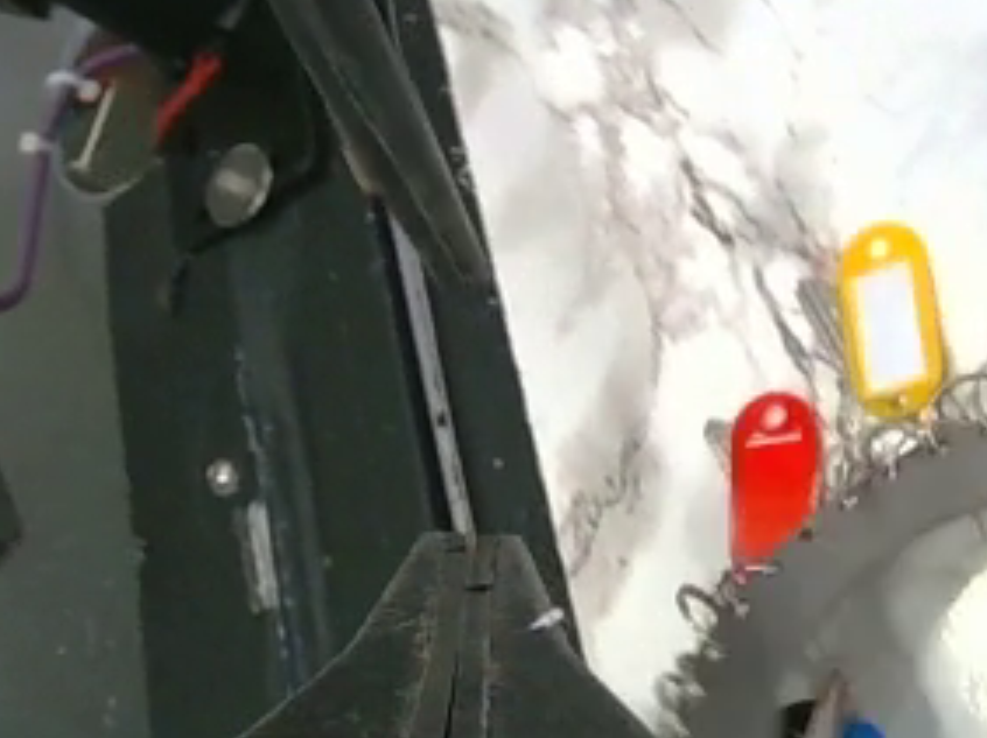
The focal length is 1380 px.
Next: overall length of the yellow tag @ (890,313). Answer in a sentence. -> The overall length of the yellow tag @ (890,313) works out to 4.7 centimeters.
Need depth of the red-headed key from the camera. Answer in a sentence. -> Looking through the camera, the red-headed key is about 32.8 centimeters away.
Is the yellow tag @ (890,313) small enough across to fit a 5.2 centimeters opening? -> Yes.
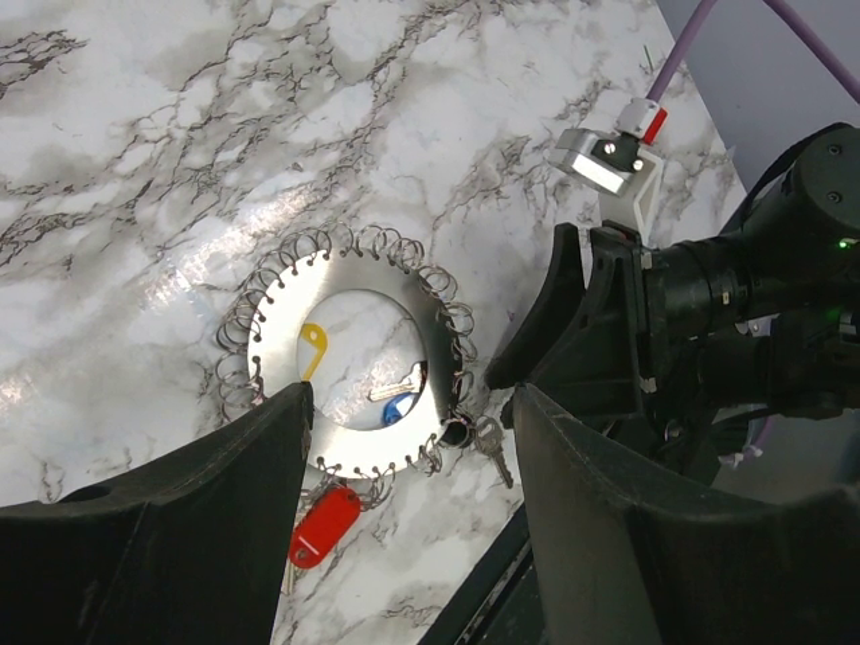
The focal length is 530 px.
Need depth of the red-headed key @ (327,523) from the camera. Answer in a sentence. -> Looking through the camera, the red-headed key @ (327,523) is about 28.9 centimeters away.
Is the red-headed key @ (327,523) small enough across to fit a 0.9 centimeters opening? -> No.
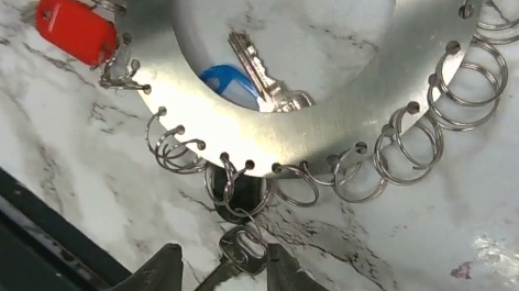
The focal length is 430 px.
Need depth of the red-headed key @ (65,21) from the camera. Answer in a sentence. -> Looking through the camera, the red-headed key @ (65,21) is about 19.7 centimeters away.
